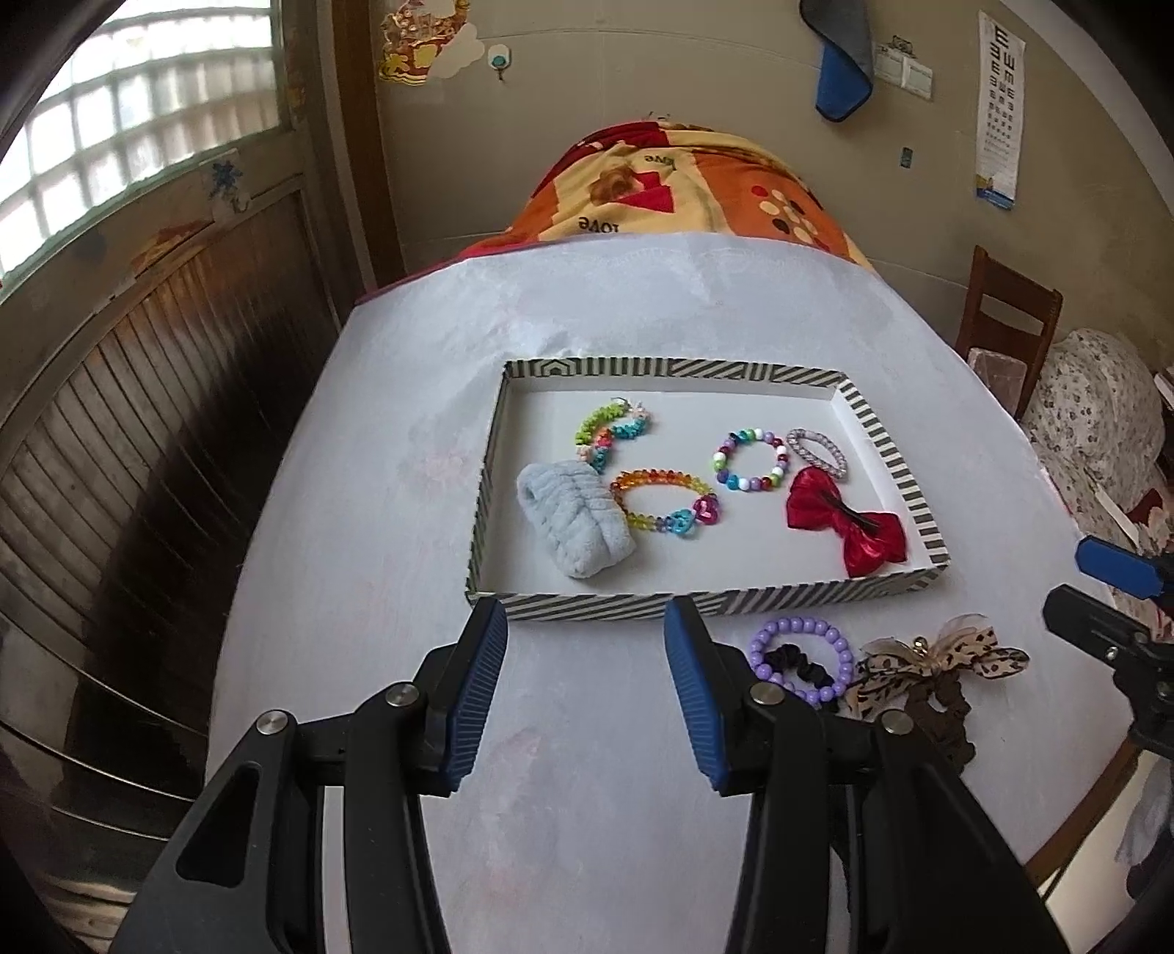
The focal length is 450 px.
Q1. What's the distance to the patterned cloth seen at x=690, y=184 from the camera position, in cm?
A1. Somewhere near 55.5 centimetres.

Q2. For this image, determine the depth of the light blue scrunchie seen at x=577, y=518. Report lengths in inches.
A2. 10.8 inches or so.

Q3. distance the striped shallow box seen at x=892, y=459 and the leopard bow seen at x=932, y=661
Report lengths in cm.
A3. ~17.6 centimetres

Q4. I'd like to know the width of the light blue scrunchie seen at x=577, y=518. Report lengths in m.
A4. Just about 0.054 metres.

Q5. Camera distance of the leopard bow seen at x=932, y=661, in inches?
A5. Depth: 8.6 inches.

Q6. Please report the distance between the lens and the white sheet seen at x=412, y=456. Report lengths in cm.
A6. Its depth is about 35.6 centimetres.

